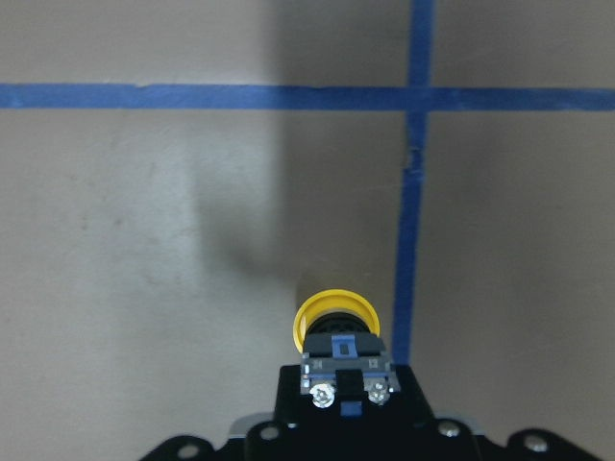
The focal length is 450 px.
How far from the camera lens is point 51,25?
17.9cm

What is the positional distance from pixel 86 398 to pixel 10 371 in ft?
0.122

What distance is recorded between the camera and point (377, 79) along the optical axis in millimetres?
195

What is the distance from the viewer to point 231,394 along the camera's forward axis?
224 millimetres

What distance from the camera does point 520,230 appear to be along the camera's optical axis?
21.8cm

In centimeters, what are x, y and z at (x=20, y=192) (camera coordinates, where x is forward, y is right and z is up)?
(19.3, -12.6, 1.7)

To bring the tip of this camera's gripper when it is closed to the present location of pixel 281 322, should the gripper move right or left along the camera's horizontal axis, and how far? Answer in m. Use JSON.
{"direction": "left", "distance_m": 0.027}

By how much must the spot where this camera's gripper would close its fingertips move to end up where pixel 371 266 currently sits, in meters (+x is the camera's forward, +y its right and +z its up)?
(0.055, 0.017, 0.041)

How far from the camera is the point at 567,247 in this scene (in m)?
0.222

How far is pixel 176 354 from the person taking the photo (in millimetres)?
216

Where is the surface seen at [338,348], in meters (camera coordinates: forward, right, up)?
(0.154, 0.010, -0.040)

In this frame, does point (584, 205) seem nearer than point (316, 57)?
No

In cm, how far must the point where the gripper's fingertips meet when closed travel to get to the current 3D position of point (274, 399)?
7.8

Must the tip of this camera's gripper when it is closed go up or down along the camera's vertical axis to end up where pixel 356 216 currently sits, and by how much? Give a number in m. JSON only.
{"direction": "up", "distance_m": 0.065}

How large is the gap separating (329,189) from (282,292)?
0.177 feet

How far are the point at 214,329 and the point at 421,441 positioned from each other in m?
0.130

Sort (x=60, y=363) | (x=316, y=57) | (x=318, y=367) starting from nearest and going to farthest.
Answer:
(x=318, y=367) < (x=316, y=57) < (x=60, y=363)

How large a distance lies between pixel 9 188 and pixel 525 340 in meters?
0.257

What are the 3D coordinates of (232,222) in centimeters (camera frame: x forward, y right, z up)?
(20.4, -3.6, 0.5)

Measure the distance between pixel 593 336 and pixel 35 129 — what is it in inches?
11.36

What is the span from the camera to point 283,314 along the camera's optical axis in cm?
21.7

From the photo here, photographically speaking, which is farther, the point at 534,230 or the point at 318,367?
the point at 534,230

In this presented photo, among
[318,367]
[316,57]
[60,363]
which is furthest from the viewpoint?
[60,363]

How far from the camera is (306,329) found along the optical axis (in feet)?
0.613

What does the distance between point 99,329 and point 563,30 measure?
25.2 cm

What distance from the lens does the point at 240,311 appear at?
21.4 centimetres

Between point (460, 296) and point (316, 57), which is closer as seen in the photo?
point (316, 57)
